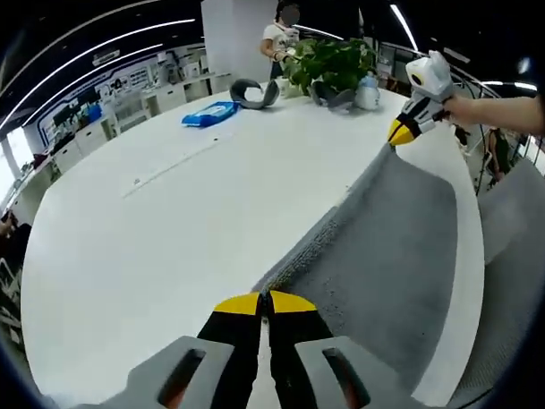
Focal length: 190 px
What is the distance between the camera and the white bottle located at (368, 96)?
Options: 22 inches | 37 inches
Answer: 22 inches
Check which of the blue packet located at (209, 115) and the white table located at (171, 221) is farther from the camera.
Options: the blue packet | the white table
Answer: the blue packet
For the green potted plant located at (332, 64) and the spot at (225, 51), whose distance to the camera is larger?
Options: the spot at (225, 51) | the green potted plant located at (332, 64)
Answer: the spot at (225, 51)
Compute the norm of the vector from the white bottle located at (368, 96) to the spot at (326, 99).
Options: 10 inches | 7 inches
Answer: 7 inches
